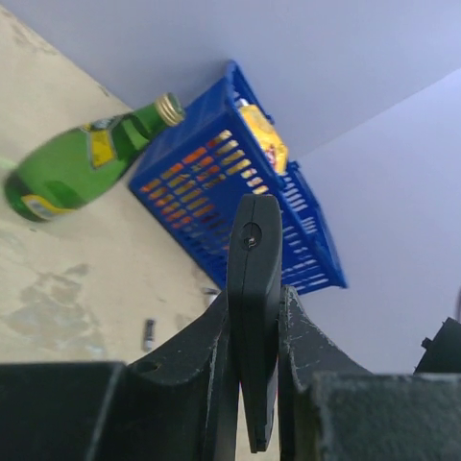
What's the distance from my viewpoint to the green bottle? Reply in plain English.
That's 332 mm.
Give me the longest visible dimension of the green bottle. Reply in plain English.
Looks like 188 mm.
